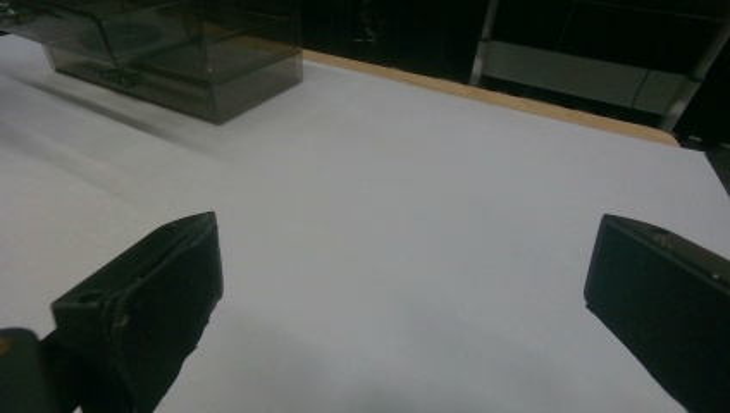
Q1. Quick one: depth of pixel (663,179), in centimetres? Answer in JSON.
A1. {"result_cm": 30}

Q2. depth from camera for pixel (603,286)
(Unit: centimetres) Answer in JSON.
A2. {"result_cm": 9}

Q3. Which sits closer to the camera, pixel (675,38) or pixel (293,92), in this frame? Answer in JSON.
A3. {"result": "pixel (293,92)"}

